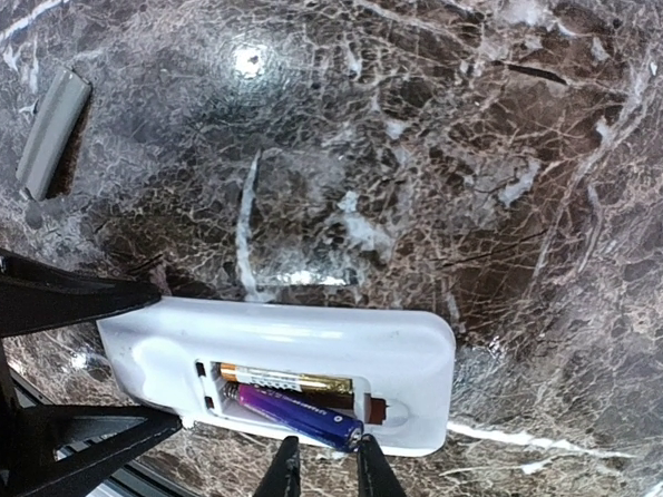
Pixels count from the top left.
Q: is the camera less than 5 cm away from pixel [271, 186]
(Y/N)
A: N.
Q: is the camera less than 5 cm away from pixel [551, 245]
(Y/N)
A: N.
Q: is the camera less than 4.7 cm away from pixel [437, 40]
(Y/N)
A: N.
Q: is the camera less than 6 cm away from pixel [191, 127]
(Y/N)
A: N.
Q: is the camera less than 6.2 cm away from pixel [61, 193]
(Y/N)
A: N.
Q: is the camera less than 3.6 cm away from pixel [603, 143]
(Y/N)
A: N.
